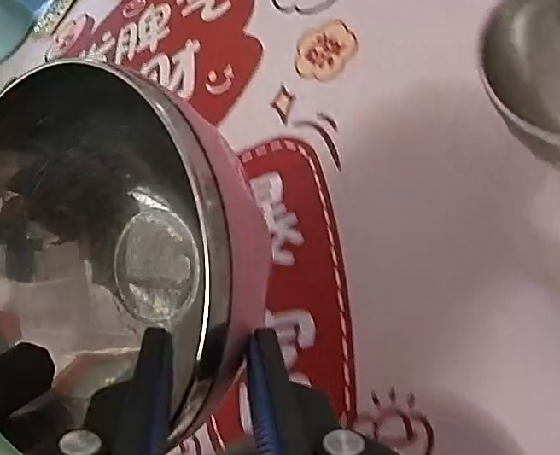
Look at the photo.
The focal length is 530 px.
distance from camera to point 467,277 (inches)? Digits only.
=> 9.9
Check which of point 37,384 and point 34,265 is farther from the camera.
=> point 34,265
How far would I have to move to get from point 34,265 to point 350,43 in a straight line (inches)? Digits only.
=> 10.7
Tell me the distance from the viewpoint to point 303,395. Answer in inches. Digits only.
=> 3.9
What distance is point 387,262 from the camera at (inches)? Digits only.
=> 10.9
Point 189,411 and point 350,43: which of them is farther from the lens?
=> point 350,43
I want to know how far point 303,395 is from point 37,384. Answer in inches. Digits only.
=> 3.9
